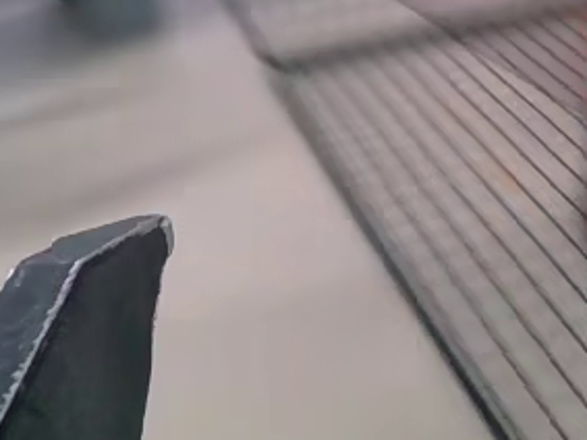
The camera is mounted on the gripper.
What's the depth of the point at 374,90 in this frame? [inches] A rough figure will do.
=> 16 in
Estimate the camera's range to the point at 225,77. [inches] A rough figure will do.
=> 17 in
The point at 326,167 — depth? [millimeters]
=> 355 mm
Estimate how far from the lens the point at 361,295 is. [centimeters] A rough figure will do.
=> 29 cm
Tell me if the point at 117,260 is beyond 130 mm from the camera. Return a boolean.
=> false
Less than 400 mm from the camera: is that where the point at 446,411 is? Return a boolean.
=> true
